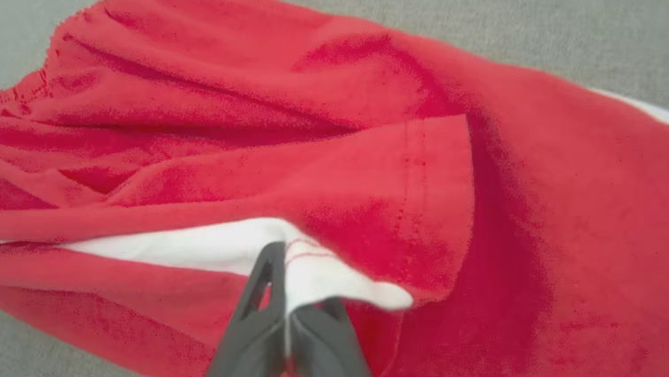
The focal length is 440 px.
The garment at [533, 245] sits 138 mm from the camera.
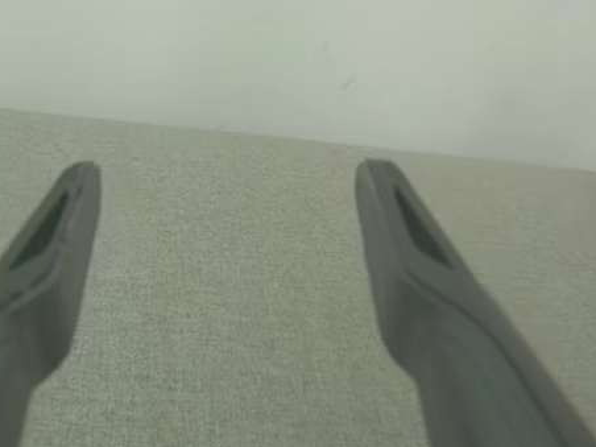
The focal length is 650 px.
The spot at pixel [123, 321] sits 280 mm from the camera.
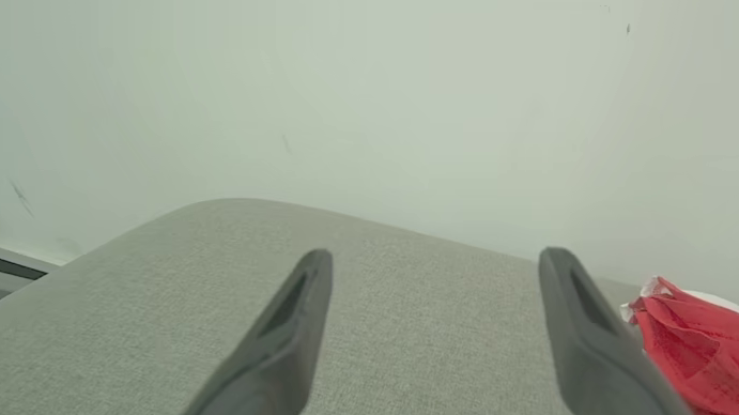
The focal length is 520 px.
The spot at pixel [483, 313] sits 397 mm from the camera.
